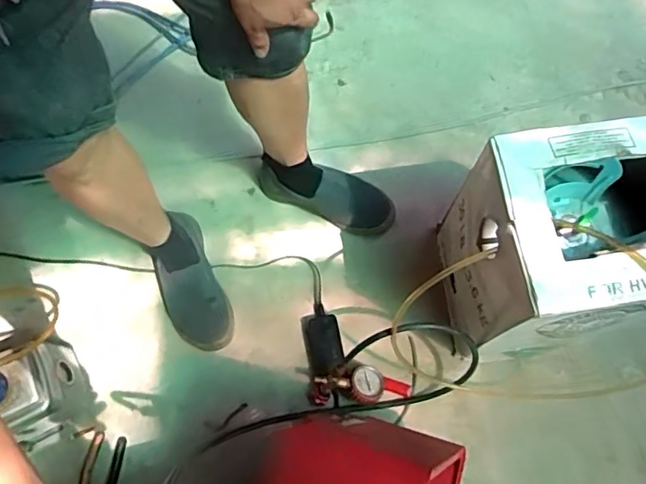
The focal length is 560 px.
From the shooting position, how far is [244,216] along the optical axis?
1.138 metres

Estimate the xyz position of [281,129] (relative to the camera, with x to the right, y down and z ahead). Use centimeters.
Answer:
(-6.3, -17.4, 86.3)

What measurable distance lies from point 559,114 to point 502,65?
0.167 metres

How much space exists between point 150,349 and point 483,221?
0.667 m

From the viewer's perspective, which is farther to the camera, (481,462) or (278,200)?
(278,200)

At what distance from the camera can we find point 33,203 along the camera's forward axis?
1169 millimetres

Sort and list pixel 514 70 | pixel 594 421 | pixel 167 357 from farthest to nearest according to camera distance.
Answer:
pixel 514 70 > pixel 167 357 > pixel 594 421

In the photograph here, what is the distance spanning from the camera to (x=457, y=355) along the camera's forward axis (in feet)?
3.352

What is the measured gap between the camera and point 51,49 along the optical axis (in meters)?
0.549

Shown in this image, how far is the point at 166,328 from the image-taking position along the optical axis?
3.562 ft

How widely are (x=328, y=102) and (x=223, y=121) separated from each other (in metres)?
0.258

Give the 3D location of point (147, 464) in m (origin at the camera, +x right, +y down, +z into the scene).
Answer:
(-0.299, 0.381, 0.999)

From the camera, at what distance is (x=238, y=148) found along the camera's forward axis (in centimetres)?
129.2

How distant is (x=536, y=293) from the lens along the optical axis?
25.54 inches

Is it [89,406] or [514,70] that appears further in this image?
[514,70]

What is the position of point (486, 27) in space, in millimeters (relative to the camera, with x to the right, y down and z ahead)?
(369, -486, 1239)

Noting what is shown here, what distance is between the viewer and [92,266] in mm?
1136

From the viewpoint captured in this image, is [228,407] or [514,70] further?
[514,70]

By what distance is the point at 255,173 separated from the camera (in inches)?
45.43

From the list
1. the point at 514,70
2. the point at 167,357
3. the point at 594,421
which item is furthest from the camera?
the point at 514,70

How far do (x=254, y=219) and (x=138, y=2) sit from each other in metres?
0.560

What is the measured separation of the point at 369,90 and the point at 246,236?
419 mm

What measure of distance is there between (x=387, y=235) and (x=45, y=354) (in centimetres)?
62.8
